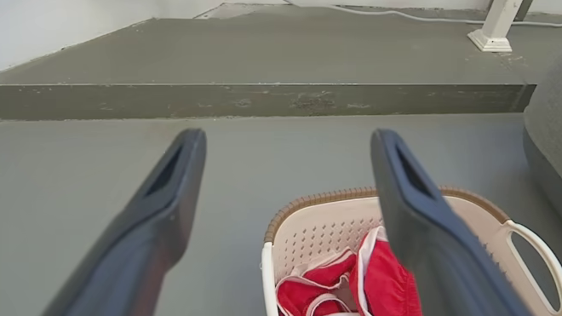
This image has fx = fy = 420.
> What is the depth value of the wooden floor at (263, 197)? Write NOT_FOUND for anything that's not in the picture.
NOT_FOUND
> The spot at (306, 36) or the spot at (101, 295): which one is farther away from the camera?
The spot at (306, 36).
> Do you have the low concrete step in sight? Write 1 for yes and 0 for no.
1
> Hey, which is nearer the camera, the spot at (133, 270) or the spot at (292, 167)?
The spot at (133, 270).
